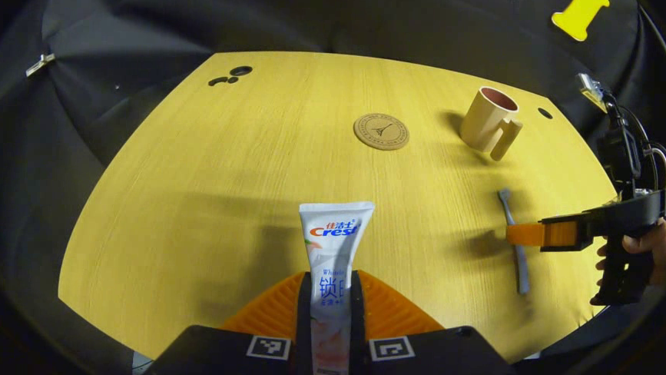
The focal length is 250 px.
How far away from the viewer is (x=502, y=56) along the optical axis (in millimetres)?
460

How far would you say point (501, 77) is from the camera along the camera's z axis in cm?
52.9

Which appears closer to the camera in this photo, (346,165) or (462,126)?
(346,165)

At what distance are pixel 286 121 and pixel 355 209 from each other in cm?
27.9

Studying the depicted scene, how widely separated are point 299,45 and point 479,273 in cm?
65.4

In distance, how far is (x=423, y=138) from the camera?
0.381 meters

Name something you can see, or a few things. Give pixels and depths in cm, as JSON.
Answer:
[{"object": "grey toothbrush", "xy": [521, 269], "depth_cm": 23.3}, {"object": "round brown coaster", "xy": [381, 131], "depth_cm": 37.8}, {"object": "wooden desktop", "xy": [212, 192], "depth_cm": 27.9}, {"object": "beige cup", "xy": [488, 119], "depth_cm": 32.2}, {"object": "white toothpaste tube", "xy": [333, 246], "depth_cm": 14.0}]

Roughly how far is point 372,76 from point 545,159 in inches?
17.67

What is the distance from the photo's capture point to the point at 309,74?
0.488 m

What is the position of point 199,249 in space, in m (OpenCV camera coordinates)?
(-0.143, 0.079, 0.231)

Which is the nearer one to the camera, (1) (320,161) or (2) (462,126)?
(1) (320,161)

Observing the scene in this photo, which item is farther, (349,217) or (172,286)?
(172,286)

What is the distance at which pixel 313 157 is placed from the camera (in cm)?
33.3

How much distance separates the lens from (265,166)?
1.031 ft

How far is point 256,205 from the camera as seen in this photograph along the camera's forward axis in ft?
0.905

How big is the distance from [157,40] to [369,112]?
597 mm

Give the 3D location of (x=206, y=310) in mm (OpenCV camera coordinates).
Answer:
(-123, 140, 191)

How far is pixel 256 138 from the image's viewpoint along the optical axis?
346 millimetres
